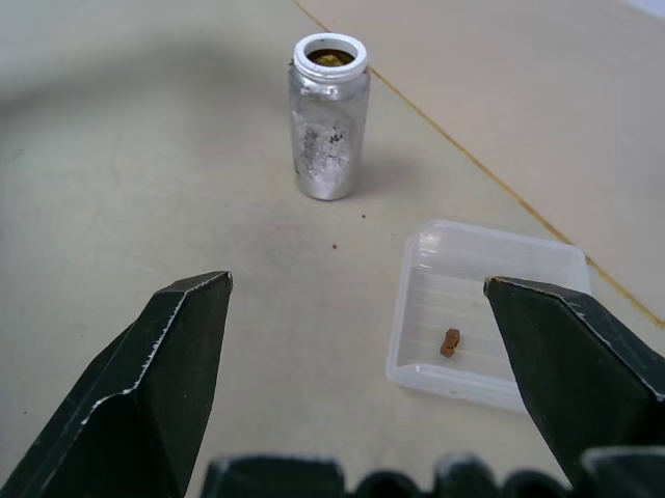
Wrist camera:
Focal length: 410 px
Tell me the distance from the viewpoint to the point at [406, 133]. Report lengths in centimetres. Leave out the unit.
36.6
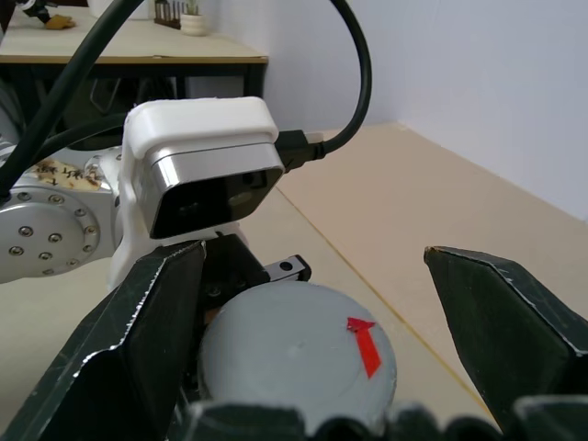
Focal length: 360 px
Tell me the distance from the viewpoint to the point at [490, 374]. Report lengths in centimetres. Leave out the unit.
7.4
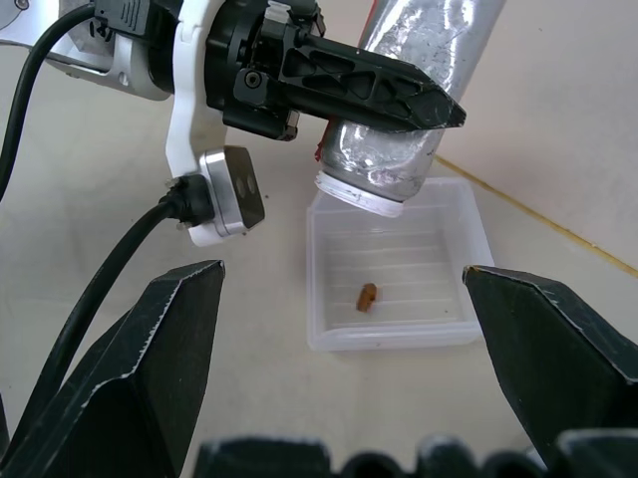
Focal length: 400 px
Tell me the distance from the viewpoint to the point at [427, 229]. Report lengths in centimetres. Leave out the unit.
27.2
